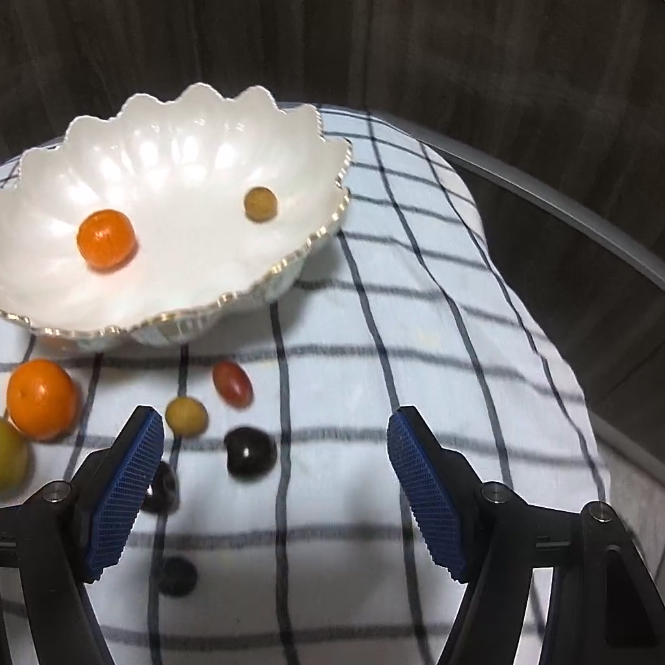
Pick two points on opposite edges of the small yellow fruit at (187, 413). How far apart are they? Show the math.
True span: about 2.3 cm
Endpoints: (187, 395), (187, 438)
Span in the image = 438 - 395 = 43 px
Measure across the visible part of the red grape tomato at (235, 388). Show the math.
True span: about 2.9 cm
Endpoints: (221, 361), (245, 408)
Span in the image = sqrt((245 - 221)^2 + (408 - 361)^2) = 53 px
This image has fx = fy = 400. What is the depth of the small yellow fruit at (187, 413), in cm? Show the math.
Distance = focal length * true span / span in the image = 400 * 2.3 / 43 = 21.4 cm
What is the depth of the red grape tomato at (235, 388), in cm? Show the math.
Distance = focal length * true span / span in the image = 400 * 2.9 / 53 = 21.9 cm
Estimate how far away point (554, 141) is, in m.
0.383
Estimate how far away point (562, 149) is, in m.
0.382
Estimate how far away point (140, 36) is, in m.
0.579
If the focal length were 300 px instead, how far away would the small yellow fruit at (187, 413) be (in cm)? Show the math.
Distance = focal length * true span / span in the image = 300 * 2.3 / 43 = 16.0 cm
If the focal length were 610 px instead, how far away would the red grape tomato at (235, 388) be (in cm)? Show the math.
Distance = focal length * true span / span in the image = 610 * 2.9 / 53 = 33.4 cm
